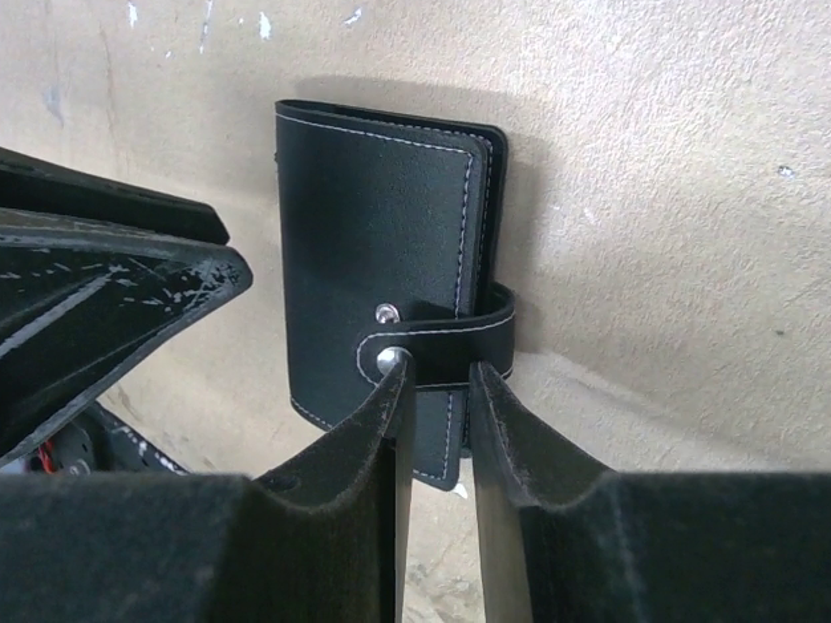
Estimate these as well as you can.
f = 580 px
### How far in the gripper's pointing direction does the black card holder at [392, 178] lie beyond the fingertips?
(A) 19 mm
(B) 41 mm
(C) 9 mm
(B)

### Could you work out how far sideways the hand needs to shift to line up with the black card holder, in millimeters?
13 mm to the left

